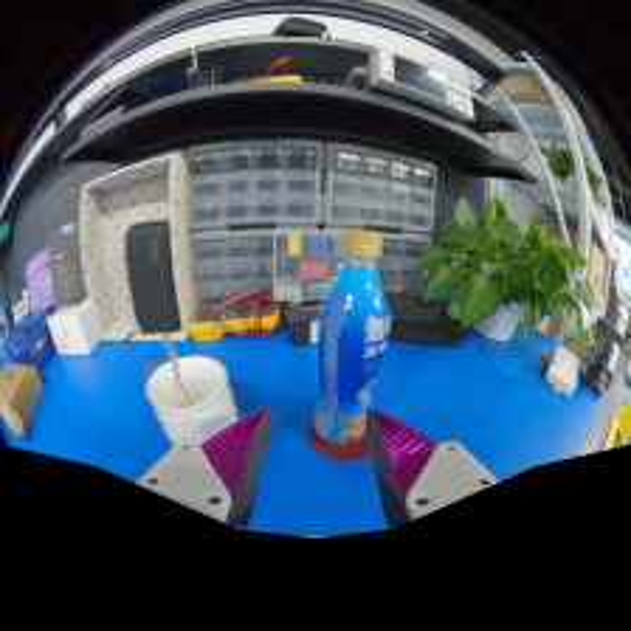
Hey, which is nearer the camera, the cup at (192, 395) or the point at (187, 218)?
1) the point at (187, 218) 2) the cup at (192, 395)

2) the cup at (192, 395)

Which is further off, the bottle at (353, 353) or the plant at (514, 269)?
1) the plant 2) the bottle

1) the plant

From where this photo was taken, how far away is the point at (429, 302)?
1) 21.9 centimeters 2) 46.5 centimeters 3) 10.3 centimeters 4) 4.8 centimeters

2) 46.5 centimeters

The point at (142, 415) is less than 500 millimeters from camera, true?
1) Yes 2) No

1) Yes

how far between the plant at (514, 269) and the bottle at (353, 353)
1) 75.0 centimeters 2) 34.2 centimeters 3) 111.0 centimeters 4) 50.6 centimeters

2) 34.2 centimeters

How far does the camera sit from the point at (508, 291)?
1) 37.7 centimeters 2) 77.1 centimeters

1) 37.7 centimeters

